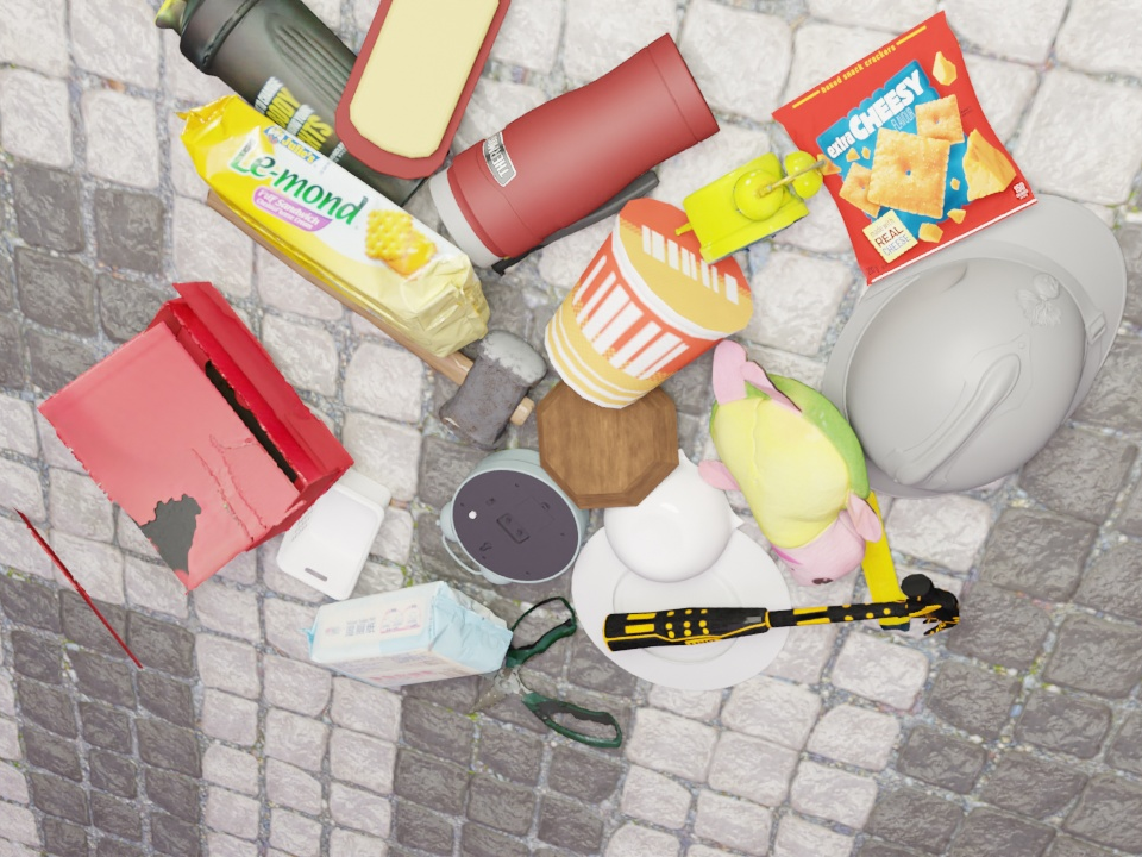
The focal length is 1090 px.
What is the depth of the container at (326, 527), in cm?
105.1
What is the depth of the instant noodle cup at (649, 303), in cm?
83.4
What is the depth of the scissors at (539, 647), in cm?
109.9
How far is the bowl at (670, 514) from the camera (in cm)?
94.7
